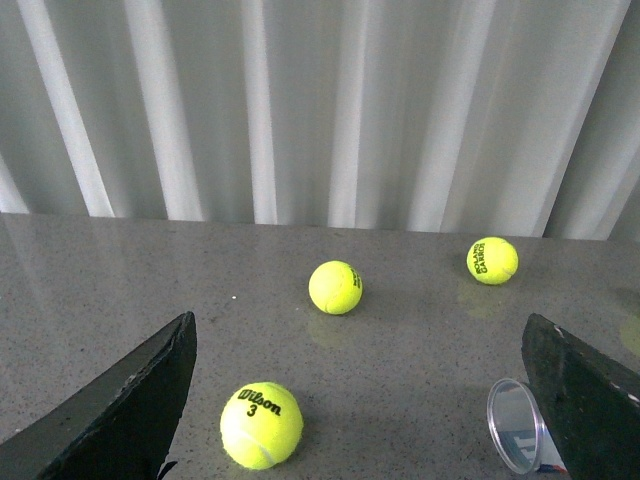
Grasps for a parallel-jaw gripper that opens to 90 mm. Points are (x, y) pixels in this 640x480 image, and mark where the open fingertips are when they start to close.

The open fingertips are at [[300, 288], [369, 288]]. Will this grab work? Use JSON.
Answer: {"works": true}

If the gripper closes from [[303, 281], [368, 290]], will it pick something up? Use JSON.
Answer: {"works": true}

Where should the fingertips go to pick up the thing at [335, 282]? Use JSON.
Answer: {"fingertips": [[302, 291], [367, 290]]}

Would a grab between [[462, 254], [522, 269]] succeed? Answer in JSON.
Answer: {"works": true}

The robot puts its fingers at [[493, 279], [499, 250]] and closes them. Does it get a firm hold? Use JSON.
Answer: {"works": true}

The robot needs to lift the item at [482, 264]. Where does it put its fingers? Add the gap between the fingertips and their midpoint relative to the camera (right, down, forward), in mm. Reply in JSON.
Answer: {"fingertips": [[465, 250], [518, 275]], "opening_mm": 84, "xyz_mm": [248, 24, 575]}

